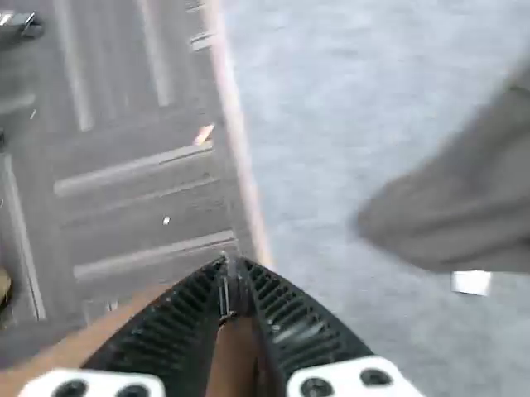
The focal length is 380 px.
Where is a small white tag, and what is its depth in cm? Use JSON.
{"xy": [472, 284], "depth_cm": 21.5}
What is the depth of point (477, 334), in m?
0.216
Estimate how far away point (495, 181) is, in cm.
21.0
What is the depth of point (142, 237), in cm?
24.3
